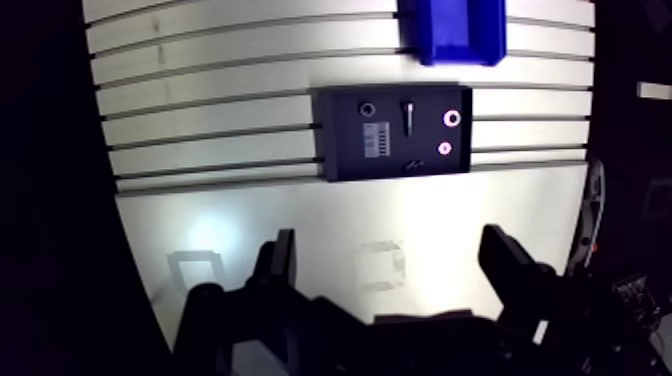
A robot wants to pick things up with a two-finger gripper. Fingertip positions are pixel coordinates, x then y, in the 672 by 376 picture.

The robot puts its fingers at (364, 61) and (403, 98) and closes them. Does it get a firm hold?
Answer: No

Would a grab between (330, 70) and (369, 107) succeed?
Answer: Yes

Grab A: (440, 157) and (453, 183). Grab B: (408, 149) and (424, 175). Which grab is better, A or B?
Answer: A

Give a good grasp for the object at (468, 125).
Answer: [[430, 160], [444, 180]]

